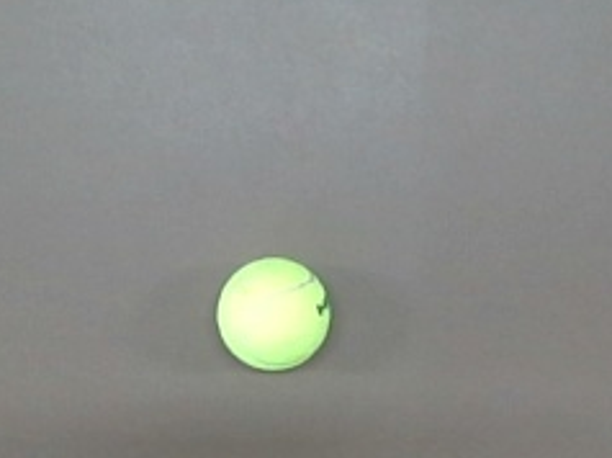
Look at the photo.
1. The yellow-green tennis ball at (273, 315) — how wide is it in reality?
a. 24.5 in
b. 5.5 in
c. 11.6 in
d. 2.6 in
d. 2.6 in
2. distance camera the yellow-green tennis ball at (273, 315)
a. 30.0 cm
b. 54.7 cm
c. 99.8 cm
b. 54.7 cm
